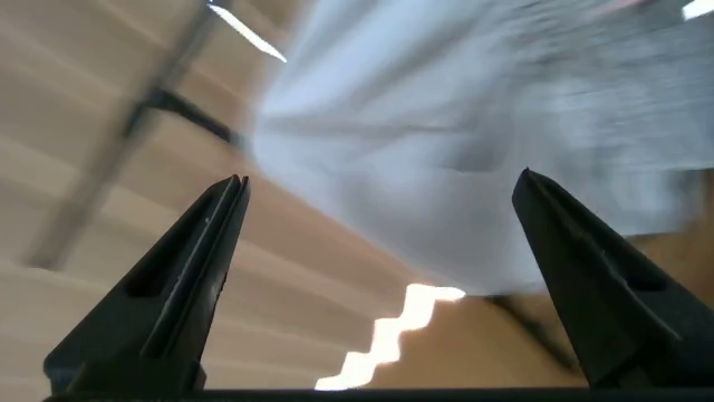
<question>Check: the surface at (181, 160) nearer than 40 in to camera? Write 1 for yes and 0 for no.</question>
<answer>1</answer>
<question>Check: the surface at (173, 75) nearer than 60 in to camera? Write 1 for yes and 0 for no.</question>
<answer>1</answer>
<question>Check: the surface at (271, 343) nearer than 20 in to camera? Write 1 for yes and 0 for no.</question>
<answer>0</answer>
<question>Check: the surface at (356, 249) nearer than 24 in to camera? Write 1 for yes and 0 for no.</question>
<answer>0</answer>
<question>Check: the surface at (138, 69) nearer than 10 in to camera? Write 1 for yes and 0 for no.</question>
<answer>0</answer>
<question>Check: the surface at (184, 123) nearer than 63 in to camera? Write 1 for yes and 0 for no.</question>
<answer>1</answer>
